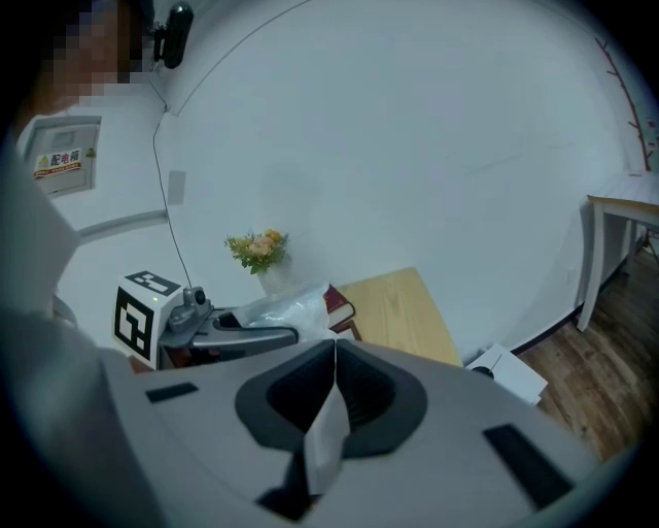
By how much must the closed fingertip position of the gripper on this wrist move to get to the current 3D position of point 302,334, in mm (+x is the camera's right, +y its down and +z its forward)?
(-24, 25, 49)

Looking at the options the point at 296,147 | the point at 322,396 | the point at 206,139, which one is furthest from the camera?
the point at 206,139

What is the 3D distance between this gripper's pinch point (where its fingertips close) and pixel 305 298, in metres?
0.06

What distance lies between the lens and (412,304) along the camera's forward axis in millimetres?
326

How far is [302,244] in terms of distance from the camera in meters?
0.55

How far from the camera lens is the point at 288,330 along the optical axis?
149 millimetres

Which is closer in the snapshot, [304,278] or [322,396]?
[322,396]

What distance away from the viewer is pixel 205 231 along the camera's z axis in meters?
0.68

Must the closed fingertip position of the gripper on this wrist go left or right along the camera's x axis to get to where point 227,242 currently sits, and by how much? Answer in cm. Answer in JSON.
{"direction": "left", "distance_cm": 32.1}

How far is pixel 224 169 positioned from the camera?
21.48 inches

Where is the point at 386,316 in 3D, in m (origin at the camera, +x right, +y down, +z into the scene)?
(0.124, 0.123, 0.331)

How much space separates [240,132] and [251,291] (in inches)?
27.68

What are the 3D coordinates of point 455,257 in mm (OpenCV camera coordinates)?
(394, -14, 419)

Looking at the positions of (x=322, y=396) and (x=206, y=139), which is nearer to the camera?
(x=322, y=396)

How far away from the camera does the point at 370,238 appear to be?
1.584 feet

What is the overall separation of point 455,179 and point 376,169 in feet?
0.79

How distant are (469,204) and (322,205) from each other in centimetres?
45.8

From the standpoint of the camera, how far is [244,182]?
0.54 metres

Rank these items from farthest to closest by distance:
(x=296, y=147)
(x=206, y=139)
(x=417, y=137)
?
(x=206, y=139), (x=296, y=147), (x=417, y=137)

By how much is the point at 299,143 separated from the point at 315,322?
54.8cm

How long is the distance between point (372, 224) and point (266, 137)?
1.655 ft

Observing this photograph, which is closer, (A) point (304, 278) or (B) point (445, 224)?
(B) point (445, 224)

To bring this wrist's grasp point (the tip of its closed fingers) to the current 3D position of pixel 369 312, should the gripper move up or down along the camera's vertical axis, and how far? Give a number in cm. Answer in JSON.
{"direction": "down", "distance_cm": 7.4}

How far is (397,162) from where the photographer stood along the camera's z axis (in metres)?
0.39

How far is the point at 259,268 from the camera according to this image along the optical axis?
49.5 cm

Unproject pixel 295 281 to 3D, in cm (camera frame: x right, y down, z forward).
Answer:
(-14.6, 7.7, 60.6)

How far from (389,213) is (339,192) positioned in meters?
0.17
